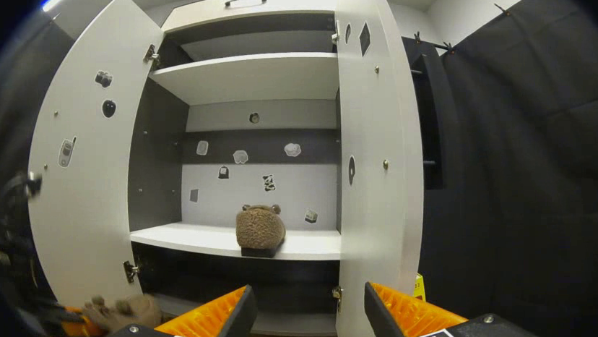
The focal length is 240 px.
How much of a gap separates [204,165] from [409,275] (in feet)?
2.321

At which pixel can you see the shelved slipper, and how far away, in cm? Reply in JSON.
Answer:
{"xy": [260, 229], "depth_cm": 34.2}

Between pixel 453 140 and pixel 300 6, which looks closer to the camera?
pixel 300 6

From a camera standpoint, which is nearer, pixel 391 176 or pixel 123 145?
pixel 391 176

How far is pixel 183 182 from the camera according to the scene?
2.321 feet

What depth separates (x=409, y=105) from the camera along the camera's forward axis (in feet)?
0.480

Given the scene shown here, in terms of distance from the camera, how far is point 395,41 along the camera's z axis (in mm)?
154

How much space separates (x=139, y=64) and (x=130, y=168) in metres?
0.279

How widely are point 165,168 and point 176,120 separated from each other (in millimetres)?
174

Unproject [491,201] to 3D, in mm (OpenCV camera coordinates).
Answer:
(706, 127, 620)

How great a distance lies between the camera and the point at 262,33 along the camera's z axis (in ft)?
1.731

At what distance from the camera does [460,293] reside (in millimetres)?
642

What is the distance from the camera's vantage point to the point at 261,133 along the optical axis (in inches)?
28.52

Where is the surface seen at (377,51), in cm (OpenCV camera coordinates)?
(7.2, -12.5, 18.1)

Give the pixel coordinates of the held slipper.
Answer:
(125, 310)

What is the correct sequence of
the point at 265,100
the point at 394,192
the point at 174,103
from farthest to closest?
1. the point at 265,100
2. the point at 174,103
3. the point at 394,192

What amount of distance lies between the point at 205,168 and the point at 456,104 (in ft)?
3.524

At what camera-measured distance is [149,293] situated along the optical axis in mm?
415

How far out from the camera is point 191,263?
645 millimetres
